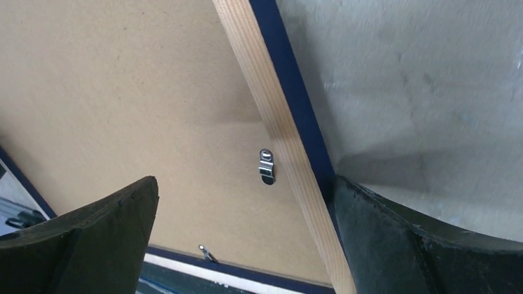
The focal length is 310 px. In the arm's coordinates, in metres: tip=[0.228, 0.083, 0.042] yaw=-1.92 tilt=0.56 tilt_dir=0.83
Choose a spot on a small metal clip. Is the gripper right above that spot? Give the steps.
Small metal clip: at (265, 155)
Going straight down, the gripper lands at: (266, 156)
Error right in the image: about -0.001 m
Error up in the image: about 0.000 m
Image right, in the arm's axes = (cos(yaw), sin(yaw)) = (cos(-1.92), sin(-1.92)) = (-0.342, -0.940)
Image up, in the arm's axes = (-sin(yaw), cos(yaw)) = (0.940, -0.342)
Move = error right * image right + error up * image up = -0.001 * (-0.342, -0.940) + 0.000 * (0.940, -0.342) = (0.000, 0.001) m
New position = tip + move = (0.228, 0.083) + (0.000, 0.001) = (0.228, 0.084) m
Distance to move = sqrt(0.000^2 + 0.001^2) = 0.001 m
Lined up (within 0.02 m)? 0.001 < 0.02, so yes
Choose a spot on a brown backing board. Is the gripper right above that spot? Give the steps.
Brown backing board: at (92, 66)
Going straight down, the gripper lands at: (266, 156)
Error right in the image: about -0.134 m
Error up in the image: about 0.023 m
Image right, in the arm's axes = (cos(yaw), sin(yaw)) = (cos(-1.92), sin(-1.92)) = (-0.342, -0.940)
Image up, in the arm's axes = (-sin(yaw), cos(yaw)) = (0.940, -0.342)
Move = error right * image right + error up * image up = -0.134 * (-0.342, -0.940) + 0.023 * (0.940, -0.342) = (0.067, 0.118) m
New position = tip + move = (0.228, 0.083) + (0.067, 0.118) = (0.295, 0.201) m
Distance to move = sqrt(0.067^2 + 0.118^2) = 0.136 m
Lined up (within 0.02 m)? 0.136 >= 0.02, so no
